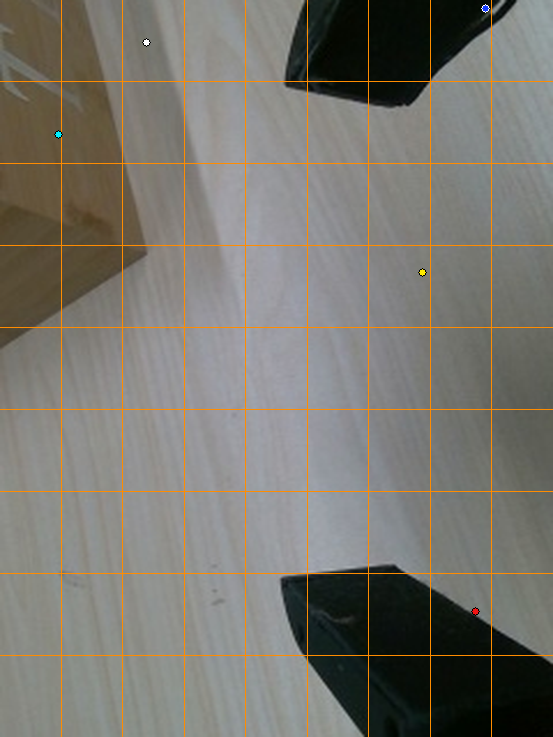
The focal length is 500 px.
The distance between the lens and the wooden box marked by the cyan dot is 188 mm.
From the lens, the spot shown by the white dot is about 217 mm away.
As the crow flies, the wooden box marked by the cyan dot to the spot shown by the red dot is 215 mm.
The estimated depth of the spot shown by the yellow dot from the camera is 154 mm.
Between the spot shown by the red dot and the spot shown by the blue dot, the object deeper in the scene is the spot shown by the red dot.
